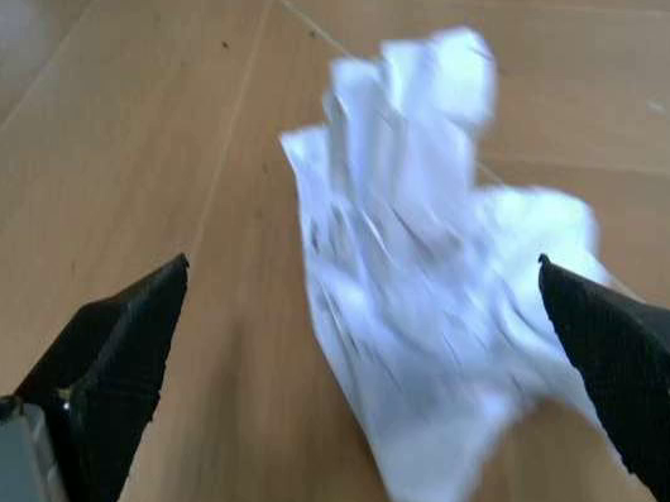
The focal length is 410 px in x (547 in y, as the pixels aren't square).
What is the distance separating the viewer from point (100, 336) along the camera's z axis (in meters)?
0.079

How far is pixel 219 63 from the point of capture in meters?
0.274

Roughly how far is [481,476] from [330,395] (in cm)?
5.8

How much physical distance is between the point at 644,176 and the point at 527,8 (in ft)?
0.460

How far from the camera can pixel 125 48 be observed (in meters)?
0.283

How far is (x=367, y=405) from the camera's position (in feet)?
0.473

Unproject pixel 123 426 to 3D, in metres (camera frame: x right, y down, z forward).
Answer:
(-0.043, 0.027, 0.080)

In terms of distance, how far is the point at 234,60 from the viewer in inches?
10.84

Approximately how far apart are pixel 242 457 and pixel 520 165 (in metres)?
0.182

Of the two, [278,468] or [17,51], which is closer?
[278,468]

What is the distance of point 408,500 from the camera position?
0.135 metres

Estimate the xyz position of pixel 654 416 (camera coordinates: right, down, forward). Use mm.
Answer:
(63, 24, 81)

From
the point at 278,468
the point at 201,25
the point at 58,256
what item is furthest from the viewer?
the point at 201,25

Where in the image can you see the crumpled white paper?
(424, 301)

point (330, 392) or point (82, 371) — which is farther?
point (330, 392)

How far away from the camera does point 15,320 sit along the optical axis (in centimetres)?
17.3

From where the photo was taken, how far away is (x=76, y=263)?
0.619 ft

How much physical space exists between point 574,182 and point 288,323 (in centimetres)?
16.2
